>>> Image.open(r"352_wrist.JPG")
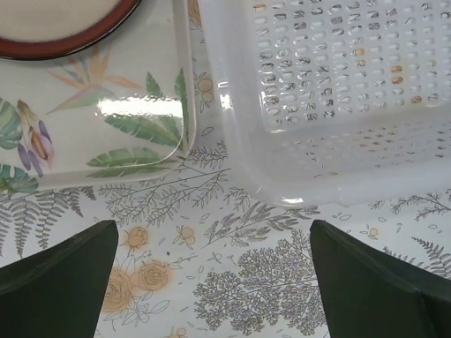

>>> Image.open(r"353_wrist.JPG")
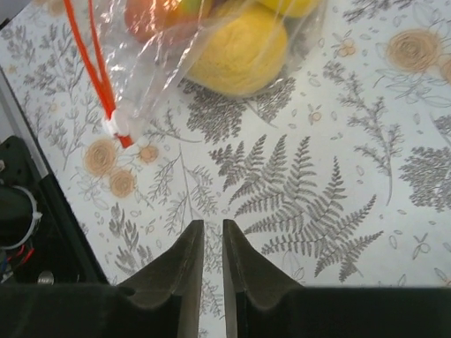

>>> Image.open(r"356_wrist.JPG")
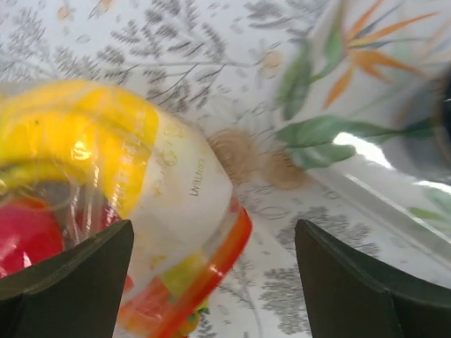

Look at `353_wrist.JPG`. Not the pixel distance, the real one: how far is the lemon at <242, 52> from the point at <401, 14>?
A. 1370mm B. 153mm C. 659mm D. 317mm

B

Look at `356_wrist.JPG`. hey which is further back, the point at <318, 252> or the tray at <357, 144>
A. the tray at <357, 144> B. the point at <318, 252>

A

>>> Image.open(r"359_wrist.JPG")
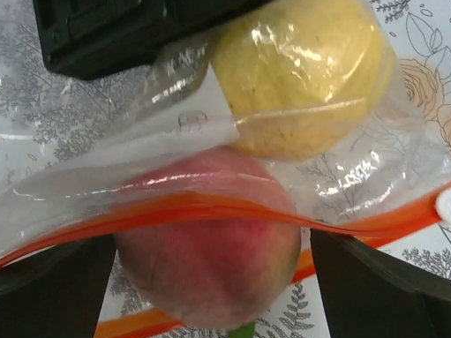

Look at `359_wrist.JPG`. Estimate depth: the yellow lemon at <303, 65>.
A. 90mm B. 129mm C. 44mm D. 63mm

B

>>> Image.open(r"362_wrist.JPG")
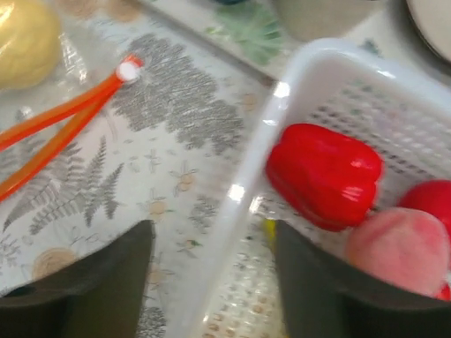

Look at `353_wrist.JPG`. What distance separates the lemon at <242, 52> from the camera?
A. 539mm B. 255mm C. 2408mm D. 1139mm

B

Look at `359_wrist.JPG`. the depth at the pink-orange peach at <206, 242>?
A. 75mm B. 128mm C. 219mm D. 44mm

B

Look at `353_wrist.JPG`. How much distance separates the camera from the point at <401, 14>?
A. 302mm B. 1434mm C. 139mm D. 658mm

A

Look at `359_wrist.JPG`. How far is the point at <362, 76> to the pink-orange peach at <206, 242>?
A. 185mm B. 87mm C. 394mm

B

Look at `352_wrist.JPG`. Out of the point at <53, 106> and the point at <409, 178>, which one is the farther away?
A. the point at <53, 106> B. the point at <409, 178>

A

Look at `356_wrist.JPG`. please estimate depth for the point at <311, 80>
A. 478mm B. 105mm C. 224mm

C

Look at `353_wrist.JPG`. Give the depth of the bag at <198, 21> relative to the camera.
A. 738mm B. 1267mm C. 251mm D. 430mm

C

